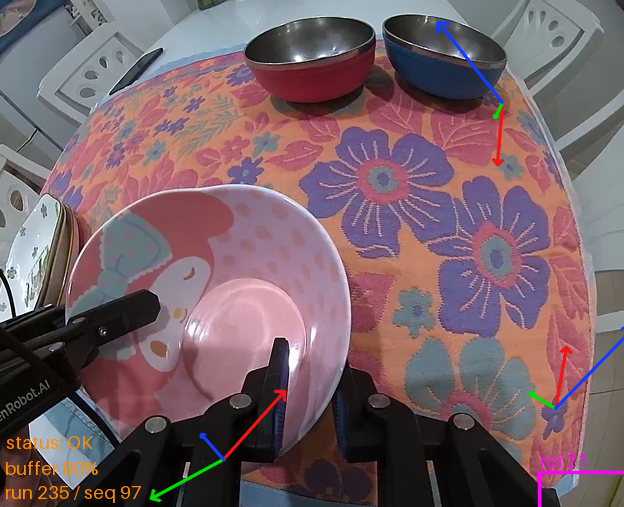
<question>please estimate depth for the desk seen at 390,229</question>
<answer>About 175 millimeters from the camera.</answer>
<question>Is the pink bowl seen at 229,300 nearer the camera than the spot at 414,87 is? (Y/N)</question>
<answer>Y.</answer>
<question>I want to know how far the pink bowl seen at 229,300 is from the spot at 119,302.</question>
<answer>It comes to 71 millimeters.</answer>
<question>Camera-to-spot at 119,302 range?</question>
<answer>Its depth is about 115 millimeters.</answer>
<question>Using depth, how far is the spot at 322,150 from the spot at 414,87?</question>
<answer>About 130 millimeters apart.</answer>
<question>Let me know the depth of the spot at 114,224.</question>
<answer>Depth: 126 millimeters.</answer>
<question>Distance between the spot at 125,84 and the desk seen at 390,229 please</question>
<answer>Approximately 610 millimeters.</answer>
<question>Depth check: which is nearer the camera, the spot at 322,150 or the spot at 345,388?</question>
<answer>Closer: the spot at 345,388</answer>
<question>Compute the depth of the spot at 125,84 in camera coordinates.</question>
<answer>I'd say 407 millimeters.</answer>
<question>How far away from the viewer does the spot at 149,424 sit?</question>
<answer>57 millimeters from the camera.</answer>
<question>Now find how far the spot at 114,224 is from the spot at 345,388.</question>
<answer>Around 143 millimeters.</answer>
